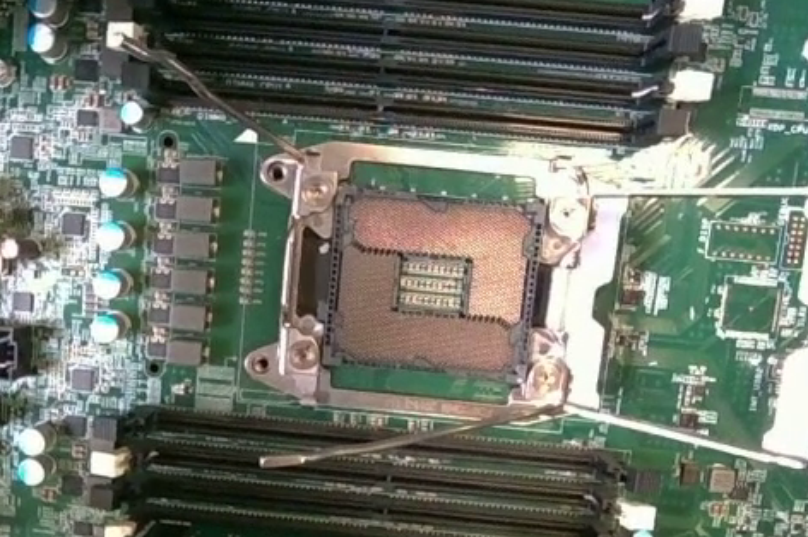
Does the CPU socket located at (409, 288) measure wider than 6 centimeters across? yep
